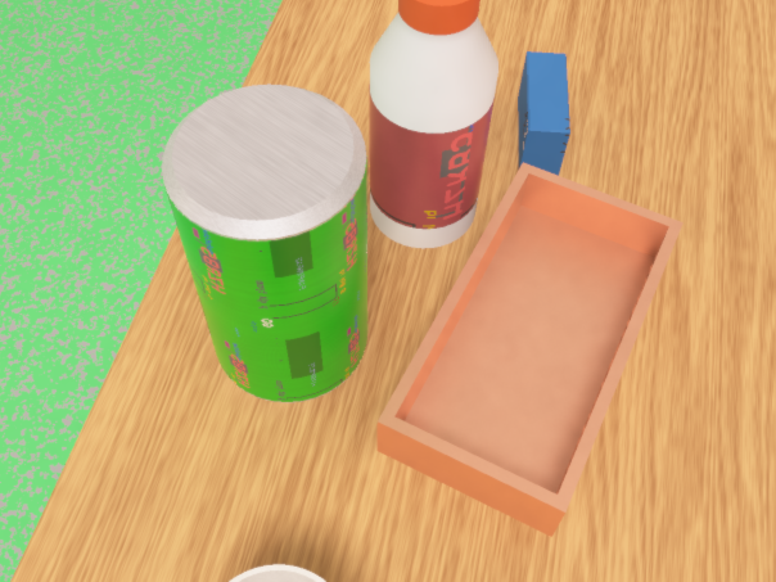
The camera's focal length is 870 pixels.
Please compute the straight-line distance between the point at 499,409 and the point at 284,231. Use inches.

Approx. 5.5in.

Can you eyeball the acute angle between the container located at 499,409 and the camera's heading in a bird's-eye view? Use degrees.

Approx. 26°.

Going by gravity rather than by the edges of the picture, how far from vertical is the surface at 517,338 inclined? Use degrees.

Approx. 90°.

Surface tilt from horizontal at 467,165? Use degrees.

Approx. 90°.

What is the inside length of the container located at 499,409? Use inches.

Approx. 5.3in.

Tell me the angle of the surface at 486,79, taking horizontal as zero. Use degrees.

Approx. 65°.

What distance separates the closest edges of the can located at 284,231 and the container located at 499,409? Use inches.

Approx. 0.9in.

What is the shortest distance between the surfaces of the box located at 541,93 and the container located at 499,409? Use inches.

Approx. 0.7in.

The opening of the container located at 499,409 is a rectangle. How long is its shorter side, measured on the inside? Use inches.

Approx. 2.6in.

